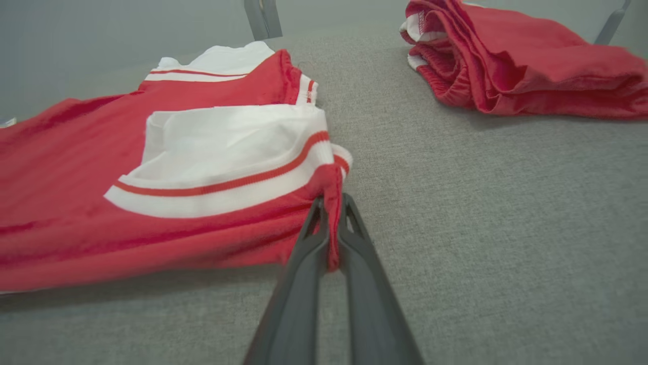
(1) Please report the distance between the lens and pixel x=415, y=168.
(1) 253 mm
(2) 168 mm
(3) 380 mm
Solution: 2
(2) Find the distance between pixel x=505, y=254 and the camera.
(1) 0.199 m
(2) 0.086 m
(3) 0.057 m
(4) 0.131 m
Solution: 4
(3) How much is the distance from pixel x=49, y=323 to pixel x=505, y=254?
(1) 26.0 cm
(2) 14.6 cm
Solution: 1
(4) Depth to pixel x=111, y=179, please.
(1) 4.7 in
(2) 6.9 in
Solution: 2
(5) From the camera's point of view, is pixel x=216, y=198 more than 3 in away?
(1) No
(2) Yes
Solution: 2
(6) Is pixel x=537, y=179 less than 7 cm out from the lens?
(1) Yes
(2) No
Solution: 2
